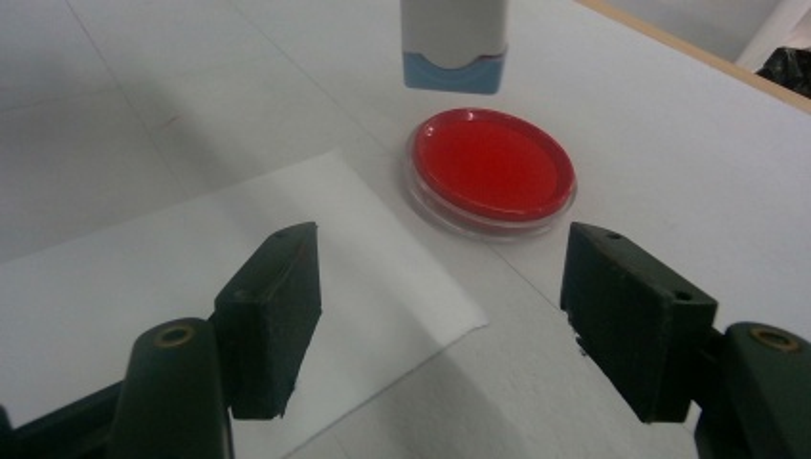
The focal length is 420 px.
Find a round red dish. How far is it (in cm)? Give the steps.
Pixel: (490, 167)
Opposite edges: (412, 171), (572, 171)
Span in pixels = 572 − 412 = 160 px
Actual span ≈ 7.4 cm
Distance from the camera = focal length × actual span / span in pixels = 420 × 7.4 / 160 = 19.4 cm
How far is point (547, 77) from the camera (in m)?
0.281
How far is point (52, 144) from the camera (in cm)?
17.9
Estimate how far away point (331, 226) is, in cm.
16.9
